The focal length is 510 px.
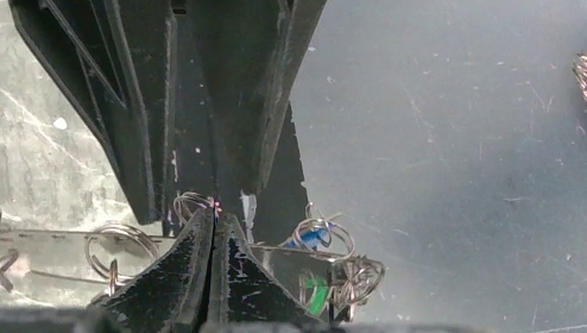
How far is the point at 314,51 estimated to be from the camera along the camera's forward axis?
0.475 meters

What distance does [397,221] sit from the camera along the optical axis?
17.66 inches

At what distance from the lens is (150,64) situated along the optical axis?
0.406ft

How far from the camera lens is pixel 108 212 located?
0.381 m

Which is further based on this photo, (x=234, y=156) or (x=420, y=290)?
(x=420, y=290)

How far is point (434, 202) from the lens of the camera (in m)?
0.466

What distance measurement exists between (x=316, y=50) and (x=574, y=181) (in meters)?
0.279

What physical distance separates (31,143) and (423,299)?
33.8cm

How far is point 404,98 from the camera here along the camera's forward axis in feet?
1.606

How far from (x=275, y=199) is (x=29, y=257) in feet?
0.629

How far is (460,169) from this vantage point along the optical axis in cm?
48.5

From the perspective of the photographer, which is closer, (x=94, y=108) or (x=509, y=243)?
(x=94, y=108)

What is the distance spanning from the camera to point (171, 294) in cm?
8.4

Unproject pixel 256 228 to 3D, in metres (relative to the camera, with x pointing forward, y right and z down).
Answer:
(0.407, -0.031, 0.049)

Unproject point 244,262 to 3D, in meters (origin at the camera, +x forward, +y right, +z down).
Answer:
(0.101, -0.010, 0.019)

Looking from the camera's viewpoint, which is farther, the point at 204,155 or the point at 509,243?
the point at 509,243

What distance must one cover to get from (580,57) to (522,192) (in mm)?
183
